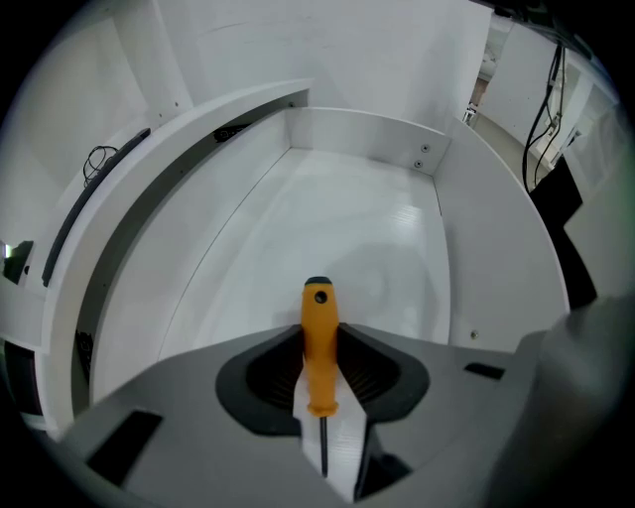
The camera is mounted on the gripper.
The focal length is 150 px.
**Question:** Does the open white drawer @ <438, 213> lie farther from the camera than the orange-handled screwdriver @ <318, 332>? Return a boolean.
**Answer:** True

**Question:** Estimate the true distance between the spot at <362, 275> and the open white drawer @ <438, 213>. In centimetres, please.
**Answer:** 16.5 cm

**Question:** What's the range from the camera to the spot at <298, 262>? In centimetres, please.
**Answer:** Looks like 15.8 cm.

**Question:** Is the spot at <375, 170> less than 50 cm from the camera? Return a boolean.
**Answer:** True

